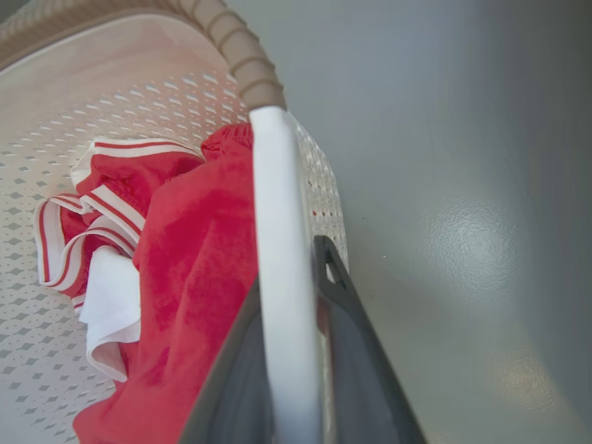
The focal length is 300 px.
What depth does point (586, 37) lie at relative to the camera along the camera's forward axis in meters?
0.174

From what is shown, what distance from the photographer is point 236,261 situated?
14.5 centimetres

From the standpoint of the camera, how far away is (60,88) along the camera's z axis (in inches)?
6.14

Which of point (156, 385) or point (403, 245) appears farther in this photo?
point (403, 245)

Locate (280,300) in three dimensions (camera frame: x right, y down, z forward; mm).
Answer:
(-3, 18, 67)

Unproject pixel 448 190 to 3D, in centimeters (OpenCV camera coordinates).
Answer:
(10.2, -2.1, 20.3)

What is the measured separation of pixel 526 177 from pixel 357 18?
0.162 metres

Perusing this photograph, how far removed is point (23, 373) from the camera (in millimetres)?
213

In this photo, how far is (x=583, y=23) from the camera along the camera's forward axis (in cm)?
17.5

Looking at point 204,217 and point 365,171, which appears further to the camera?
point 365,171

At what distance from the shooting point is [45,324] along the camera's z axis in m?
0.236

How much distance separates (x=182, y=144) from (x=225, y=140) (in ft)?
0.176

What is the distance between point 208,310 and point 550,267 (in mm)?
200

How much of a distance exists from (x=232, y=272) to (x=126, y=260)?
0.114m

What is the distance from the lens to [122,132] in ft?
0.676

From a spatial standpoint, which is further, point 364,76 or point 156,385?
point 364,76

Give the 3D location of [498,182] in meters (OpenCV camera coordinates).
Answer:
(0.129, -0.025, 0.192)

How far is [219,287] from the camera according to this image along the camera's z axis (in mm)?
140

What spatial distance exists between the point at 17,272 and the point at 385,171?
298 mm

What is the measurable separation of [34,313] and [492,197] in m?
0.352

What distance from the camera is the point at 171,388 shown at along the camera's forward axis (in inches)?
4.95
